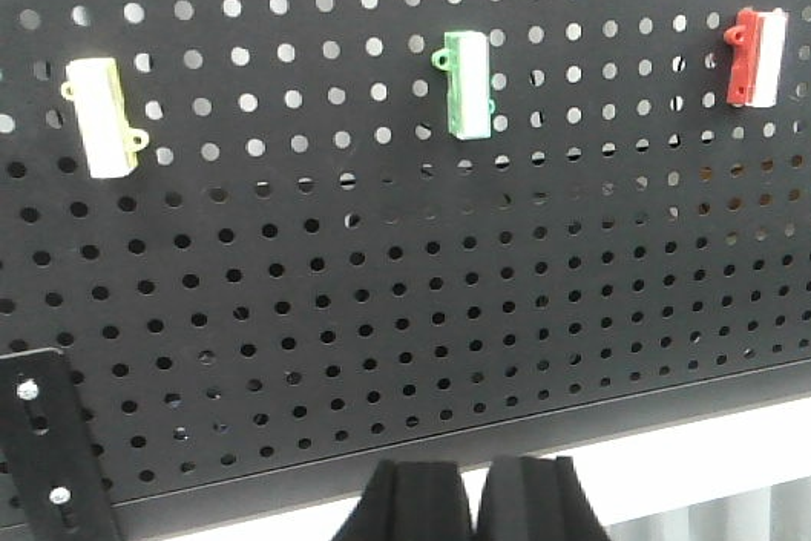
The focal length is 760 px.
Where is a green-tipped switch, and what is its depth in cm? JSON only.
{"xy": [468, 83], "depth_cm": 27.8}
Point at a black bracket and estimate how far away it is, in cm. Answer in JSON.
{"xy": [54, 491], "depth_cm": 30.1}
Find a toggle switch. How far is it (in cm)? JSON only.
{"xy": [759, 55], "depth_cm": 31.0}
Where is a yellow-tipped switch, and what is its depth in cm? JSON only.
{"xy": [106, 117], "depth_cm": 25.4}
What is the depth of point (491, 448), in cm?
35.5
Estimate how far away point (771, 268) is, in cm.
36.6
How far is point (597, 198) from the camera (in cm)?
32.7
